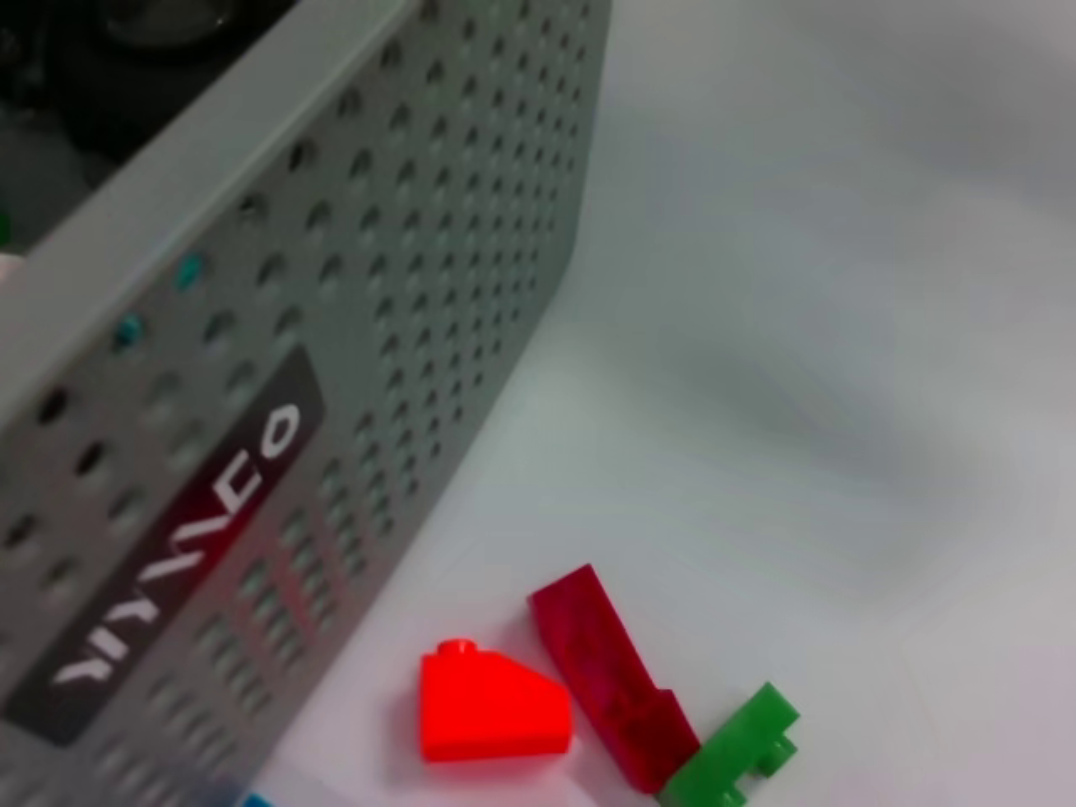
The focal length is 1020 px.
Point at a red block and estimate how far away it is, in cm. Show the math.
Position in the image: (491, 706)
Opposite edges: (417, 701), (570, 701)
Span in the image = 570 − 417 = 153 px
Physical span ≈ 3.2 cm
Distance from the camera = focal length × physical span / span in the image = 1020 × 3.2 / 153 = 21.3 cm
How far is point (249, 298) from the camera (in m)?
0.121
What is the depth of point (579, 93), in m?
0.218
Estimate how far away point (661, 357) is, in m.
0.277
